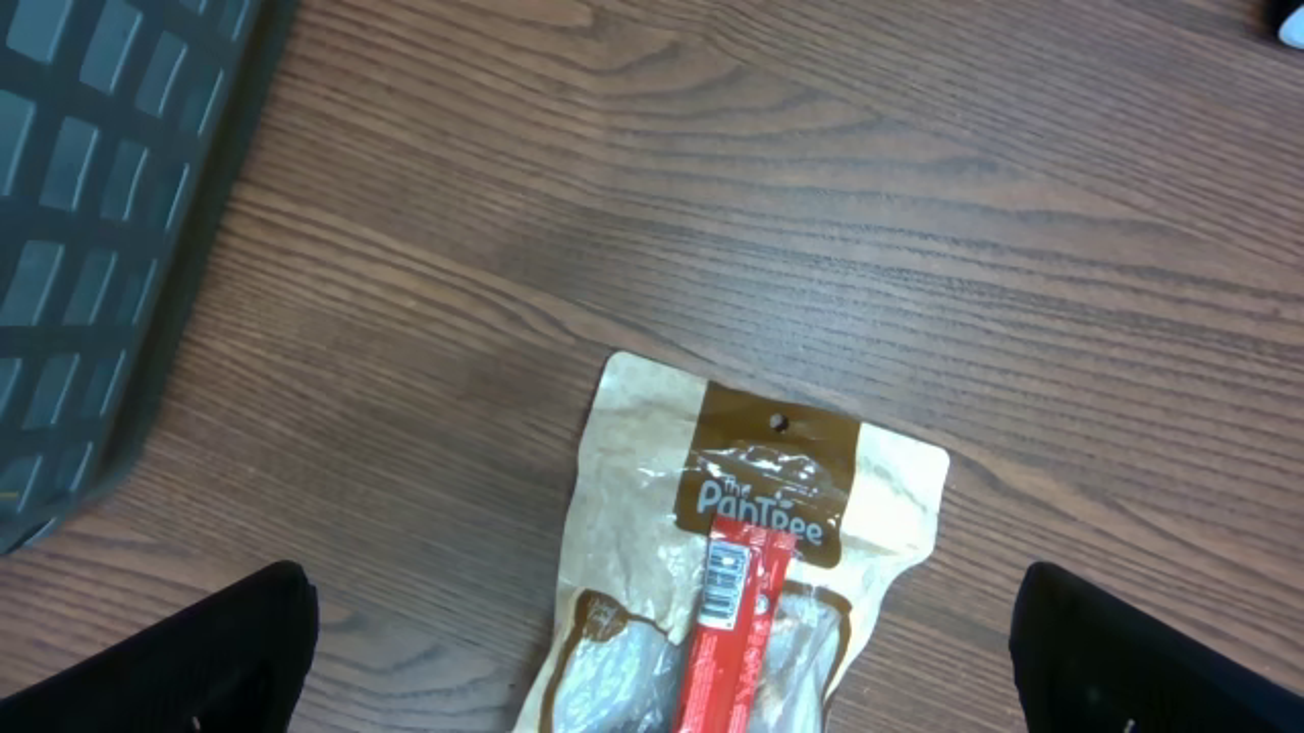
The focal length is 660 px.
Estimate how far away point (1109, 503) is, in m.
0.290
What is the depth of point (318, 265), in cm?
28.7
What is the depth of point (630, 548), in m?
0.268
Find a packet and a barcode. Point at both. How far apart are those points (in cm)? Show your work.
Packet: pixel (703, 450), depth ≈ 27.0 cm
Barcode: pixel (726, 556), depth ≈ 25.8 cm
Offset in the image plane ≈ 4.1 cm
Depth offset = 27.0 - 25.8 = 1.2 cm
Straight-line distance = √(offset in the image plane² + depth offset²) = √(4.1² + 1.2²) = 4.3 cm
